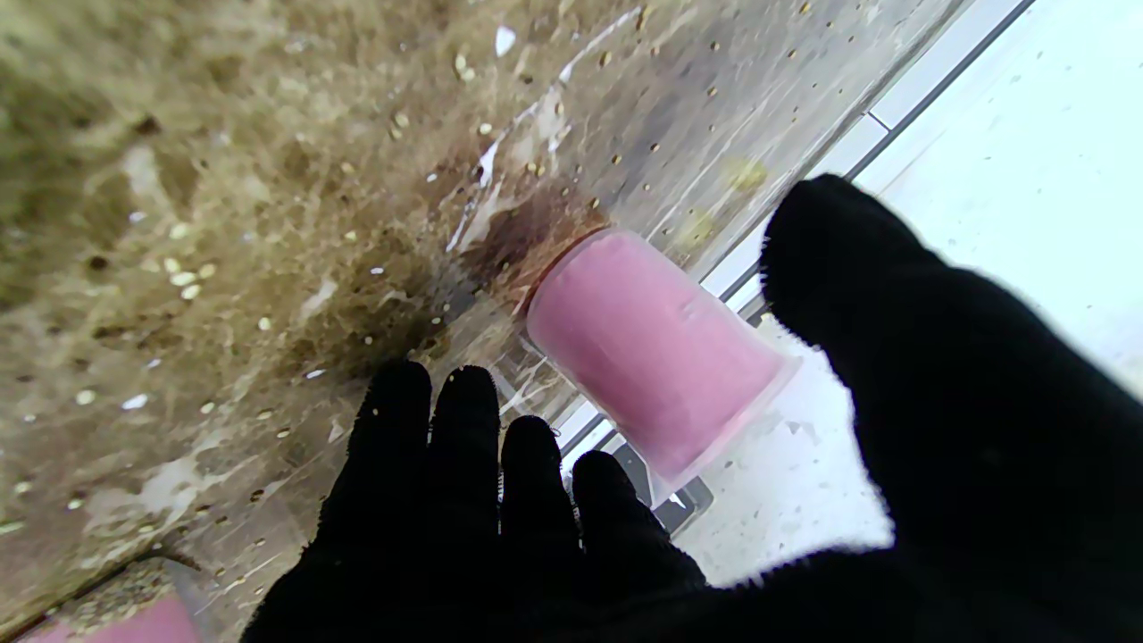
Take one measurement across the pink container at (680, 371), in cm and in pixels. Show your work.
Physical size ≈ 8.0 cm
Edge pixels: (557, 262), (729, 439)
Size in pixels = √((729 − 557)² + (439 − 262)²) = 247 px
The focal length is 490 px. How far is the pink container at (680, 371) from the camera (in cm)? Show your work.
Depth = focal length × physical size ÷ size in pixels = 490 × 8.0 ÷ 247 = 15.9 cm
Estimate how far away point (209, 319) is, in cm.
8.7
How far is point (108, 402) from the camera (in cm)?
8.4
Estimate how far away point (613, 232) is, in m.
0.177
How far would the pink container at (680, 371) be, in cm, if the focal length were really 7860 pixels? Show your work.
Depth = focal length × physical size ÷ size in pixels = 7860 × 8.0 ÷ 247 = 254.6 cm
